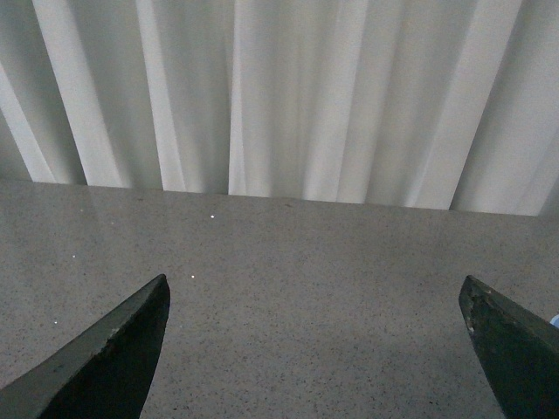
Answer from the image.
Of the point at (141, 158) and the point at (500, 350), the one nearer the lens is the point at (500, 350).
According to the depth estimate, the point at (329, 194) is 675 millimeters from the camera.
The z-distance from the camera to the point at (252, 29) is 510 millimeters.
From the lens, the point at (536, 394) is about 74 millimeters away.
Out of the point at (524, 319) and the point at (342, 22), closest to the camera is the point at (524, 319).
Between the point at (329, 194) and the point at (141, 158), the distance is 382 millimeters.
